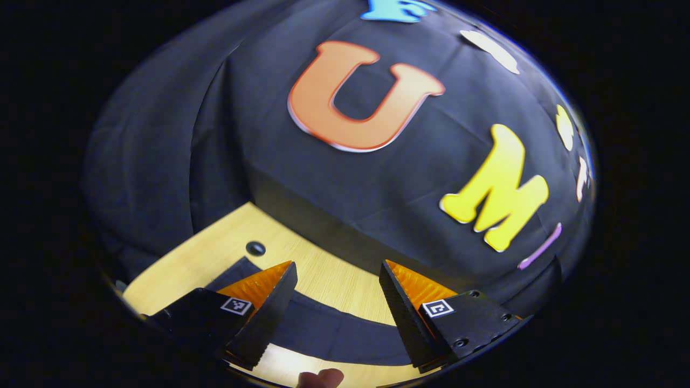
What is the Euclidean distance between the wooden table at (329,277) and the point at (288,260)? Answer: 135 millimetres.
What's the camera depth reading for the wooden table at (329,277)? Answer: 462 millimetres.
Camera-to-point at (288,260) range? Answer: 448 millimetres.
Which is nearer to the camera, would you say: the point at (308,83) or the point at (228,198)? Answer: The point at (308,83).
